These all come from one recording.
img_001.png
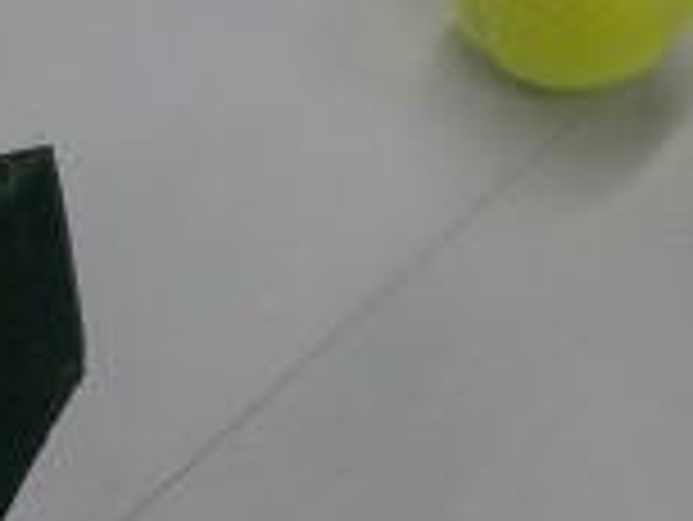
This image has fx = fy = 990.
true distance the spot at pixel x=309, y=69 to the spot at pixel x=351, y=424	0.10 m
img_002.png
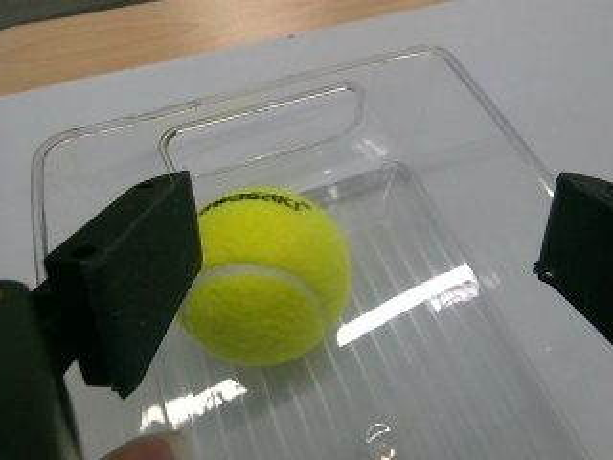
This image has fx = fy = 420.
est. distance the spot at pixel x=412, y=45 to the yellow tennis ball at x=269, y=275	0.22 m
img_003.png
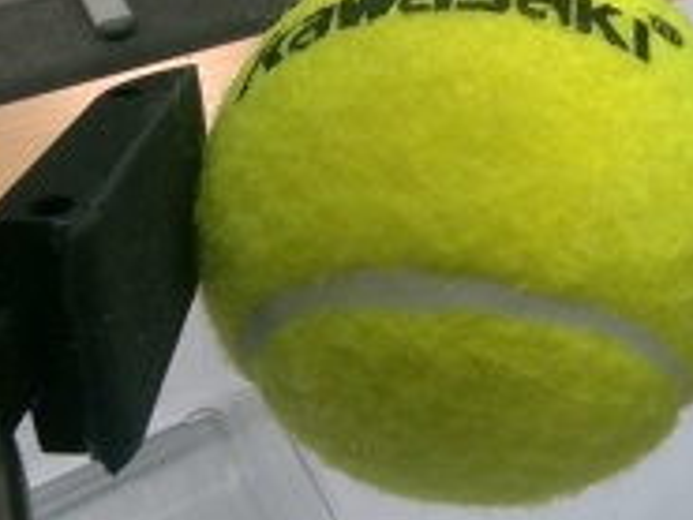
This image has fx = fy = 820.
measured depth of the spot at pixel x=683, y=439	0.30 m
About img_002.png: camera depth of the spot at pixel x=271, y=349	0.14 m
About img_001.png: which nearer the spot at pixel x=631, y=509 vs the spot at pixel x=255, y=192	the spot at pixel x=631, y=509
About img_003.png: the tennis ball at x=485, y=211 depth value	0.08 m
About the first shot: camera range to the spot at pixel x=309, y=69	0.27 m
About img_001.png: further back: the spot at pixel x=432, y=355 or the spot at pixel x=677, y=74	the spot at pixel x=677, y=74
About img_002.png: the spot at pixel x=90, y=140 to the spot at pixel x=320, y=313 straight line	0.10 m
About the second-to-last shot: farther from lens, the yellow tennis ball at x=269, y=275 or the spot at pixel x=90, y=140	the spot at pixel x=90, y=140
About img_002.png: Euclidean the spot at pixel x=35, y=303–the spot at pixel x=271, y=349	0.08 m
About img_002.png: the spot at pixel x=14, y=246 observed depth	0.21 m
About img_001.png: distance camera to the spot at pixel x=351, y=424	0.21 m
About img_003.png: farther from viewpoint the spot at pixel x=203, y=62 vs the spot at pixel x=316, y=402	the spot at pixel x=203, y=62
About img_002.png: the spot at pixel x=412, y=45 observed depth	0.28 m
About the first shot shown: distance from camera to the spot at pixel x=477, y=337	0.23 m
